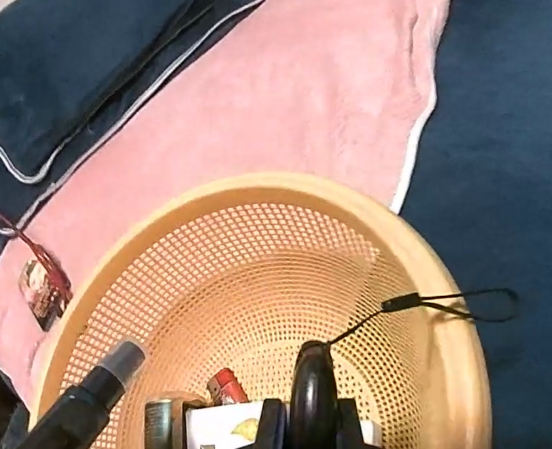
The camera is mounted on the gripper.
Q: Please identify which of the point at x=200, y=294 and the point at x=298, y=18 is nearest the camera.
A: It's the point at x=200, y=294.
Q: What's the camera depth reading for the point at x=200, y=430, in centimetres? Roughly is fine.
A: Around 23 cm.
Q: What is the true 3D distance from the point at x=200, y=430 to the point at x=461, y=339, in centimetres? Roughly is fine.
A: Just about 16 cm.
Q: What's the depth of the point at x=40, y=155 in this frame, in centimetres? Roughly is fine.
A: Approximately 63 cm.
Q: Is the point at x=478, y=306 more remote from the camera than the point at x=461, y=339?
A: yes
